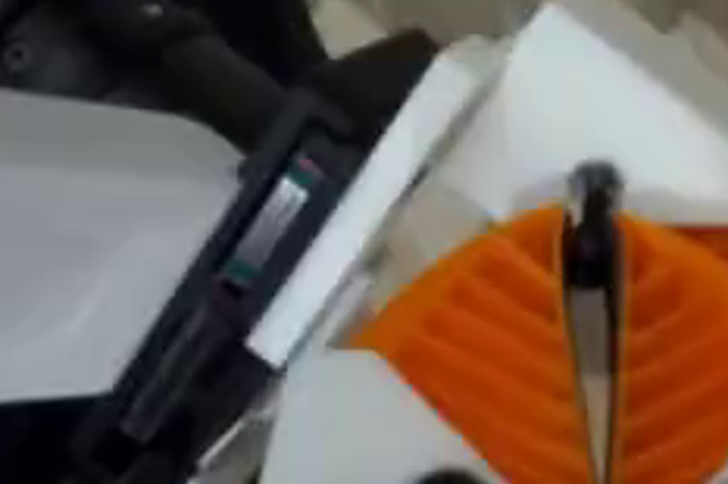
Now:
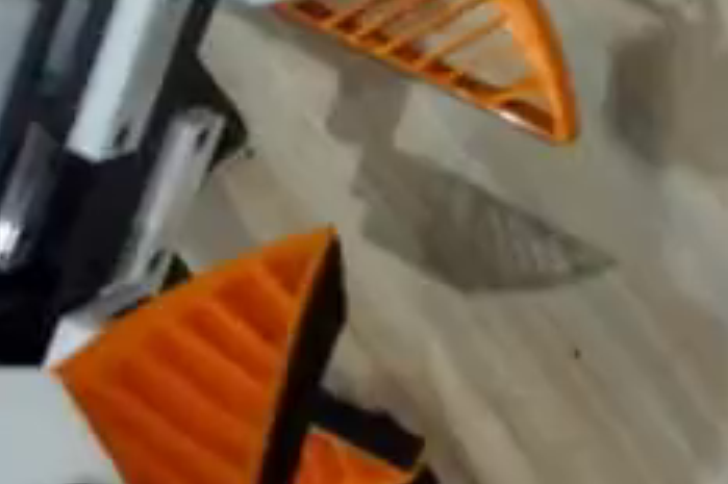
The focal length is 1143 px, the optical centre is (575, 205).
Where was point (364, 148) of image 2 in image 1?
hidden
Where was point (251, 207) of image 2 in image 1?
hidden
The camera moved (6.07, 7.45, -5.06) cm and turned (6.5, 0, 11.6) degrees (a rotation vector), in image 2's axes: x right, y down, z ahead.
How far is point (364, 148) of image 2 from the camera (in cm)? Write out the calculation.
In image 1: hidden, so can't triangulate
Depth by eye: about 46.4 cm
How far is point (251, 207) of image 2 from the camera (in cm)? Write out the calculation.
In image 1: hidden, so can't triangulate
Depth by eye: about 48.8 cm
